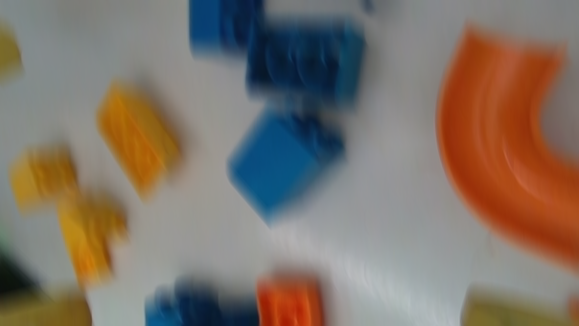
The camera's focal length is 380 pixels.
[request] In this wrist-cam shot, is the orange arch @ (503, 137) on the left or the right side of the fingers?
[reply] Right
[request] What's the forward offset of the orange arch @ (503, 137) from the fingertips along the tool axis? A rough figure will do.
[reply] 56 mm
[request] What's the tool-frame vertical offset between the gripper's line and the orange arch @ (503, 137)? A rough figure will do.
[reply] 25 mm up
